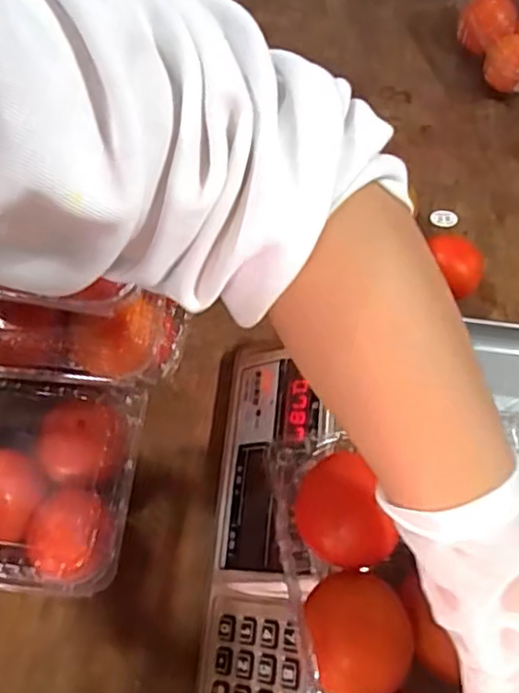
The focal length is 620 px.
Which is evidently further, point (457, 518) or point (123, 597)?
point (123, 597)

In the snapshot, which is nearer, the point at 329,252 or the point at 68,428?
the point at 329,252

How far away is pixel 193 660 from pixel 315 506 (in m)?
0.216

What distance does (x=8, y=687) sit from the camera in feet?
1.592

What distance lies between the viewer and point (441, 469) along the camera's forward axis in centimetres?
23.4

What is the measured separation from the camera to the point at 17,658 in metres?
0.493

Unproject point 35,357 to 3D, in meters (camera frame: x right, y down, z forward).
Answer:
(-0.155, 0.005, 0.435)

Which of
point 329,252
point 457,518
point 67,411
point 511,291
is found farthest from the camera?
point 511,291

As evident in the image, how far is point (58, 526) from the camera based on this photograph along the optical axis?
0.458 metres

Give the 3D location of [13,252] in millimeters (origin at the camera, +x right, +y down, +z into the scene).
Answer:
(-77, -30, 191)

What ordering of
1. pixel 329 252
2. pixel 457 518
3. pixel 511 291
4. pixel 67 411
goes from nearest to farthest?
pixel 329 252 → pixel 457 518 → pixel 67 411 → pixel 511 291

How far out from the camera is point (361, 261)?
0.205 meters

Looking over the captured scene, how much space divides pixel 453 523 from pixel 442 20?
670 millimetres

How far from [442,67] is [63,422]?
2.014 ft

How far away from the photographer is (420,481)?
0.783ft

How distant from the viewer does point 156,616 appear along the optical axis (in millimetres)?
507

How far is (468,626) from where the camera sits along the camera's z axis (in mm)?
254

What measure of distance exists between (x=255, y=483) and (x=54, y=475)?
15.2 centimetres

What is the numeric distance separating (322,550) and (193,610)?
0.626ft

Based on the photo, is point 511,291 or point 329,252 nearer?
point 329,252

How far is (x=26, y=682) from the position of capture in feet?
1.599

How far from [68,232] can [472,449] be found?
0.523 feet

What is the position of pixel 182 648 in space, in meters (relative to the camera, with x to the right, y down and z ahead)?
(-0.058, 0.221, 0.500)
